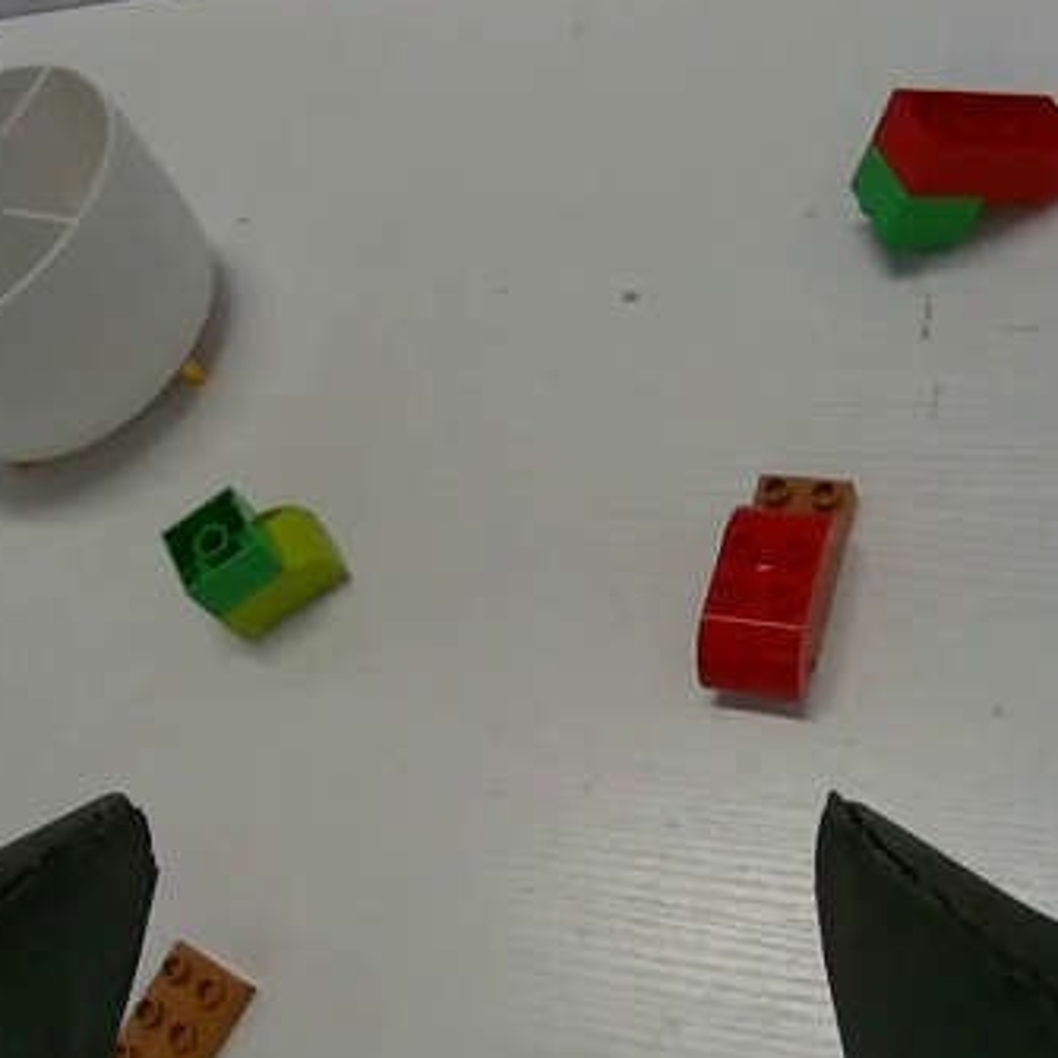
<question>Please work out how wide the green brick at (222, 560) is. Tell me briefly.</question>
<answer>32 mm wide.</answer>
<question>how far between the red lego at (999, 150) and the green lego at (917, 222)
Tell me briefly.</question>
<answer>approx 33 mm</answer>
